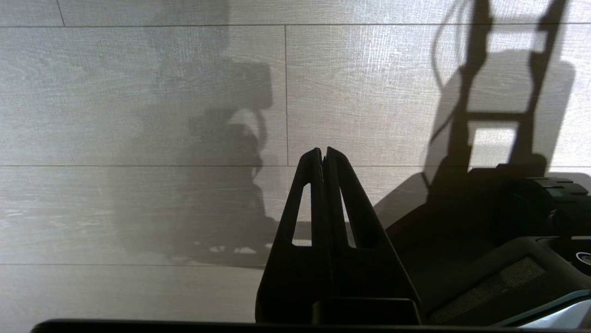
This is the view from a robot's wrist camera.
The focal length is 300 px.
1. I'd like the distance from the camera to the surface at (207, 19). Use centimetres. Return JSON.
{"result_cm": 38.4}
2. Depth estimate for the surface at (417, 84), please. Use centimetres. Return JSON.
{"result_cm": 41.0}
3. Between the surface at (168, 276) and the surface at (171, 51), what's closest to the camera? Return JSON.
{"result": "surface at (171, 51)"}
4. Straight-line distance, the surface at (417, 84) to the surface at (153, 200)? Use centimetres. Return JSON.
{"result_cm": 44.2}
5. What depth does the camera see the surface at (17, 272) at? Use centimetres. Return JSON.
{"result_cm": 57.1}
